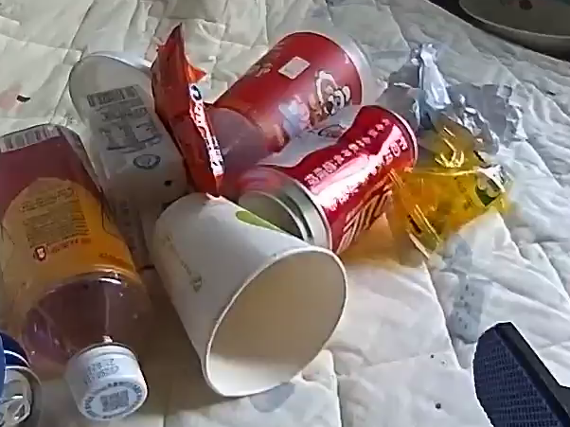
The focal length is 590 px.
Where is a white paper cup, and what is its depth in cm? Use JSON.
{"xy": [269, 293], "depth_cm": 24.9}
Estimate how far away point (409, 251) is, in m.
0.33
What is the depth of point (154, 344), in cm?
27.6
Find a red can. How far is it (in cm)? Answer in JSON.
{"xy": [327, 186], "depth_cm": 28.8}
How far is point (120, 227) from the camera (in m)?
0.30
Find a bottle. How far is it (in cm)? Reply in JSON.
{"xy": [80, 306], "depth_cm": 23.2}
